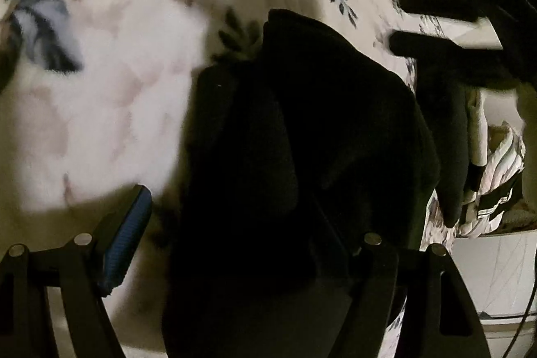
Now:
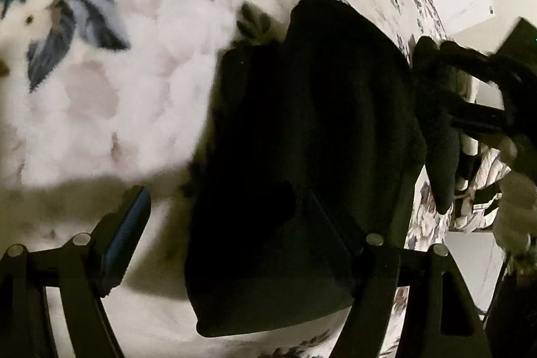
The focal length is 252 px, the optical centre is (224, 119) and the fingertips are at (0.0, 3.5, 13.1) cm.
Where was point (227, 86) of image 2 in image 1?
[203, 114]
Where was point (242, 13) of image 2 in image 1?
[225, 20]
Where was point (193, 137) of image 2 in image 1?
[161, 177]
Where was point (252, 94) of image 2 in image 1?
[235, 120]
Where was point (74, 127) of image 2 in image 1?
[21, 168]
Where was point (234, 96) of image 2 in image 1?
[211, 128]
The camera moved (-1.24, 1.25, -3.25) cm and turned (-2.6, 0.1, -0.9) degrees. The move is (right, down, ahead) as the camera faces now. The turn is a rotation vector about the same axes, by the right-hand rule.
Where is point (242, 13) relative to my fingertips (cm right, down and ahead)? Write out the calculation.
In image 1: (225, 20)
Lens distortion: small
With the camera's turn undone = (225, 20) rotated by (2.6, -0.1, 0.9) degrees = (226, 7)
Shift in x = 226 - 242 = -16 px
Pixels from centre = 226 - 224 = 2 px
Depth = (focal length · move right - pixels from centre · move ahead) / shift = (252 · (-1.24) - 2 · (-3.25)) / (-16) = (-312.48 - (-6.5)) / (-16) = -305.98 / (-16) = 19.1 cm
Right of the camera ≈ 1.4 cm
Down from the camera ≈ -8.6 cm
Offset = (right, down, depth) - fingertips = (1.4, -8.6, 19.1) - (0.0, 3.5, 13.1) = (1.4, -12.1, 6.0) cm
Between the fingers? no
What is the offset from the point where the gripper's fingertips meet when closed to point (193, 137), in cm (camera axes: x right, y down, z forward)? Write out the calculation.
In image 1: (161, 177)
Lens distortion: small
With the camera's turn undone = (161, 177) rotated by (2.6, -0.1, 0.9) degrees = (160, 164)
Shift in x = 160 - 193 = -33 px
Pixels from centre = 160 - 224 = -64 px
Depth = (focal length · move right - pixels from centre · move ahead) / shift = (252 · (-1.24) - (-64) · (-3.25)) / (-33) = (-312.48 - 208) / (-33) = -520.48 / (-33) = 15.8 cm
Right of the camera = (x - centre x) · depth / focal length = (193 - 224) · 15.8 / 252 = -1.9 cm
Down from the camera = (y - centre y) · depth / focal length = (137 - 119) · 15.8 / 252 = 1.1 cm
Offset = (right, down, depth) - fingertips = (-1.9, 1.1, 15.8) - (0.0, 3.5, 13.1) = (-1.9, -2.4, 2.7) cm
Between the fingers? no
